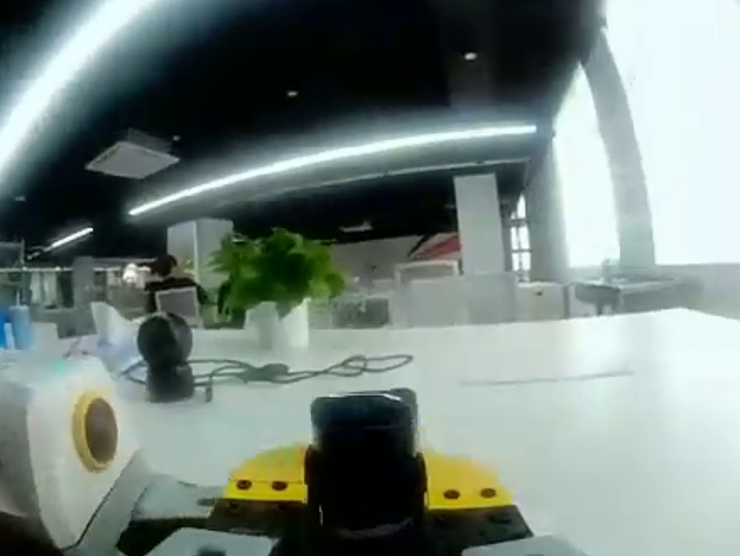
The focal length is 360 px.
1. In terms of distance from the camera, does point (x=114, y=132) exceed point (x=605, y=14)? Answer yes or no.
Yes.
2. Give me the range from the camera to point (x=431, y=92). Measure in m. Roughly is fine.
3.0 m.
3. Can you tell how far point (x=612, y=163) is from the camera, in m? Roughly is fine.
2.2 m.
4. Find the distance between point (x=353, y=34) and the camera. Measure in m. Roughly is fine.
2.2 m.
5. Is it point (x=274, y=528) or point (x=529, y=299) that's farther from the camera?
Point (x=529, y=299).
